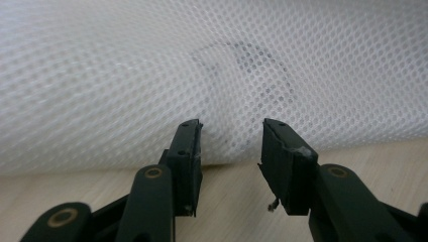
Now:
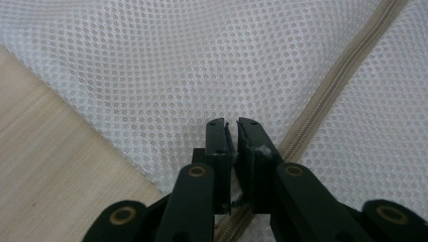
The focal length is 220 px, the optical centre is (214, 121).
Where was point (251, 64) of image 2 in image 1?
hidden
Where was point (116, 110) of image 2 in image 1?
hidden
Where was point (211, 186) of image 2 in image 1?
on the gripper
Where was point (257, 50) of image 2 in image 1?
hidden
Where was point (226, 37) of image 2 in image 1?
hidden
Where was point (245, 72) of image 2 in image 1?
hidden
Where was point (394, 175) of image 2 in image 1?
out of view
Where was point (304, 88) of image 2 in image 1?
hidden
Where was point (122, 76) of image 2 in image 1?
hidden
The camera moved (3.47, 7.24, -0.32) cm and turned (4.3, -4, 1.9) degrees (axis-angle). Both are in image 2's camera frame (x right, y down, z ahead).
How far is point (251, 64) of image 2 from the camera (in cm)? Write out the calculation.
Match in image 1: hidden, so can't triangulate
Depth ≈ 11.9 cm
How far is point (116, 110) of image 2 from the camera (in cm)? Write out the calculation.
Match in image 1: hidden, so can't triangulate
Depth ≈ 10.2 cm
